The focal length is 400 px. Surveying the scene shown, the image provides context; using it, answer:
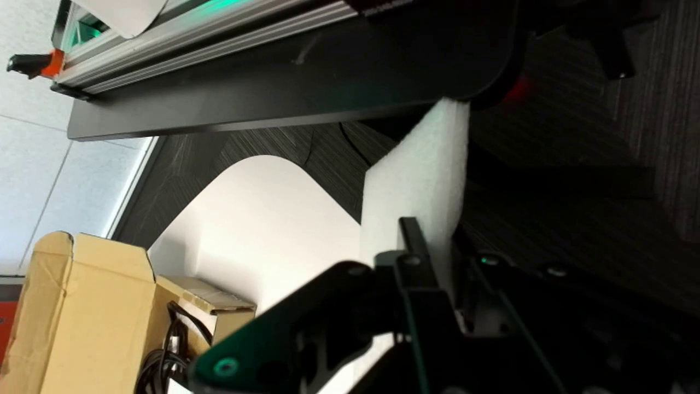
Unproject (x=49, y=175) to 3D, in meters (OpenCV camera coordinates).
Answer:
(-1.788, -0.140, 2.372)

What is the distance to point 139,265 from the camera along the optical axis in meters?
0.44

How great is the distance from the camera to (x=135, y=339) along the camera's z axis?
43.5cm

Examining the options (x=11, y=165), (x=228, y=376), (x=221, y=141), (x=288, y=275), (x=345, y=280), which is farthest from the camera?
(x=11, y=165)

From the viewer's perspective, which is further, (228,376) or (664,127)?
(664,127)

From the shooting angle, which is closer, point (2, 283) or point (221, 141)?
point (221, 141)

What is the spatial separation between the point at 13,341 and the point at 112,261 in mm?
141

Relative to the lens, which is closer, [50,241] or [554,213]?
[50,241]

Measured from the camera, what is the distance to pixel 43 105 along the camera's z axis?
84.08 inches

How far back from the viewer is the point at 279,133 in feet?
5.74

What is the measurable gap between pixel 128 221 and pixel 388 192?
2.92 metres

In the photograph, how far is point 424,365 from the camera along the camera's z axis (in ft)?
0.25

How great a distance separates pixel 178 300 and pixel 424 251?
0.38m

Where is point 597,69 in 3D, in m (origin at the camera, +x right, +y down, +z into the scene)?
(0.576, -0.304, 0.945)

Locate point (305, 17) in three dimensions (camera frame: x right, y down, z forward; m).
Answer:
(-0.027, -0.106, 0.235)

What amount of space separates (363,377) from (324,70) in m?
0.19

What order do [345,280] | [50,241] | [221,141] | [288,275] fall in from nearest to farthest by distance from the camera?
1. [345,280]
2. [288,275]
3. [50,241]
4. [221,141]

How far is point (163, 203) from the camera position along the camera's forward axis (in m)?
2.40

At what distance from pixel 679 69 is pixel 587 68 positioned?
17.4cm

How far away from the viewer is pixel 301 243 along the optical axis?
359 mm

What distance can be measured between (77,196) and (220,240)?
2636 mm

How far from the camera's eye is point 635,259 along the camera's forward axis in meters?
0.84

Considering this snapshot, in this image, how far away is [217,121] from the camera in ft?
0.99
